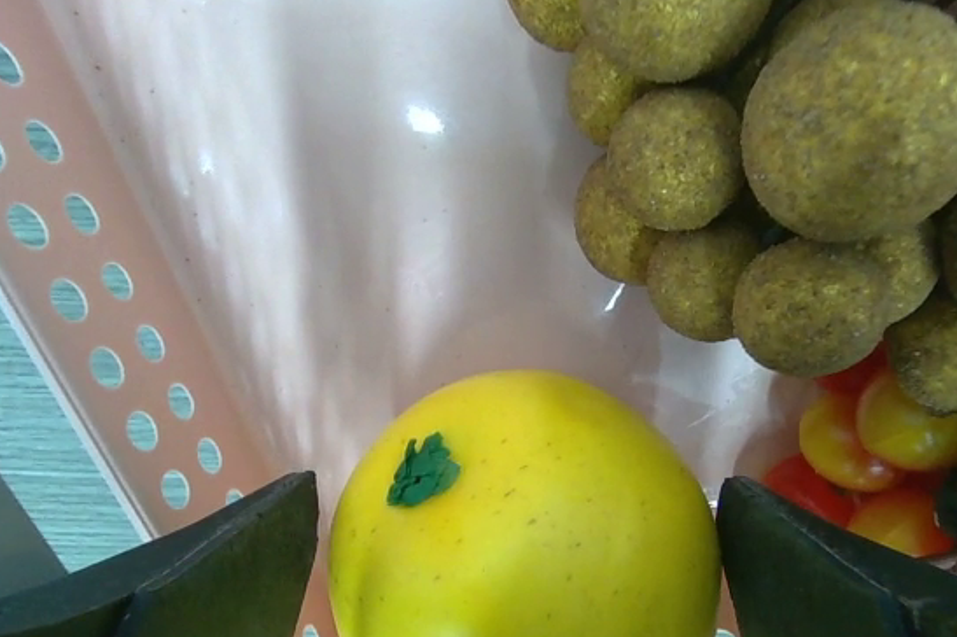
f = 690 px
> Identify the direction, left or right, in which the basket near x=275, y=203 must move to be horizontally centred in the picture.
Right
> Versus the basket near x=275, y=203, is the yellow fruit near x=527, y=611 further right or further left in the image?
Right
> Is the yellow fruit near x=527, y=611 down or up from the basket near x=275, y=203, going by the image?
Down
